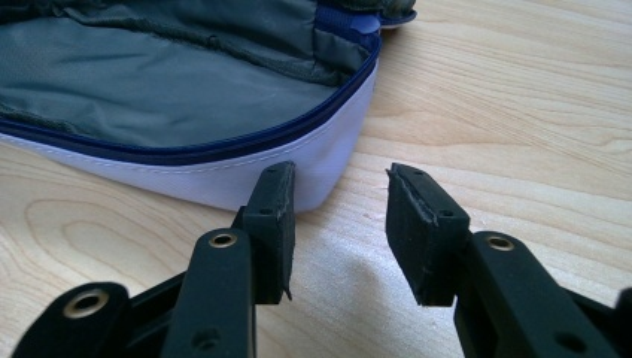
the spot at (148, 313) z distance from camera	2.4 inches.
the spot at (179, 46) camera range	7.2 inches.
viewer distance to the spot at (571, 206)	5.5 inches.
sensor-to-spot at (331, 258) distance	4.9 inches.
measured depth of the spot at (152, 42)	7.3 inches.
